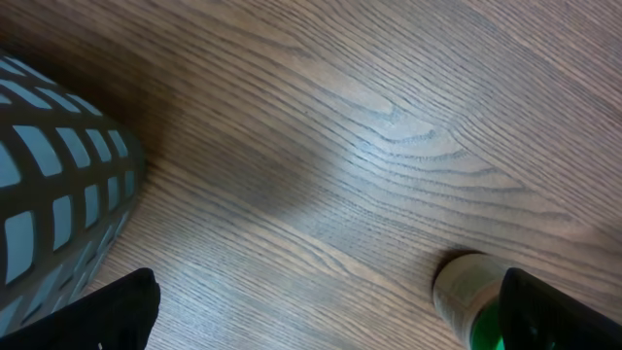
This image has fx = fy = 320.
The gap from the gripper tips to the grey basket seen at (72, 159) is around 11.3 centimeters.
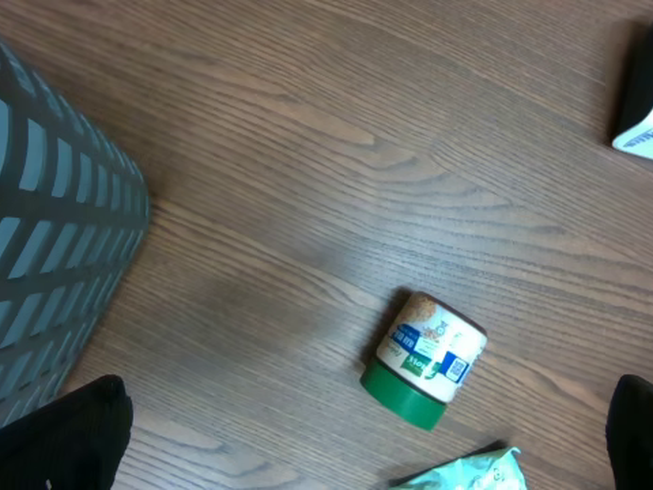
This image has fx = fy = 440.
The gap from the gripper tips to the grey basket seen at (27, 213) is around 13.7 centimeters.
